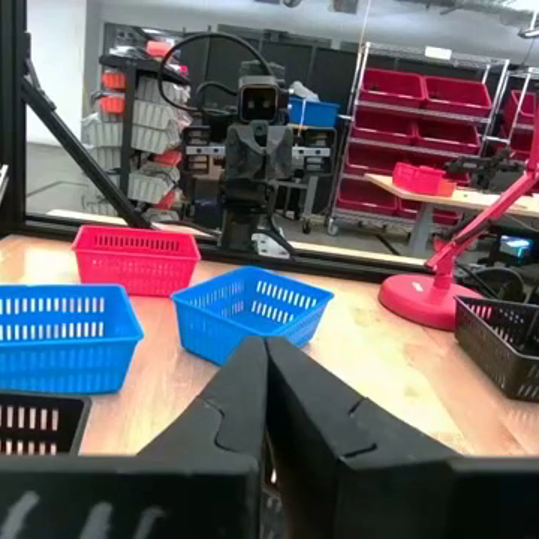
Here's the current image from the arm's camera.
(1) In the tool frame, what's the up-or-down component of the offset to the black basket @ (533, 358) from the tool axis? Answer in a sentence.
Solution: Measured in the wrist cam image, the black basket @ (533, 358)'s vertical distance from the end effector's aim line is 17.1 centimeters down.
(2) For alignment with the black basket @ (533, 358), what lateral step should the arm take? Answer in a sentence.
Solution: Relative to the jaws, the side-to-side position of the black basket @ (533, 358) is 27.8 centimeters to the right.
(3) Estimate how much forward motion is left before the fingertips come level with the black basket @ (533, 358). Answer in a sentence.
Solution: The approach depth from the fingertips to the black basket @ (533, 358) is about 28.9 centimeters.
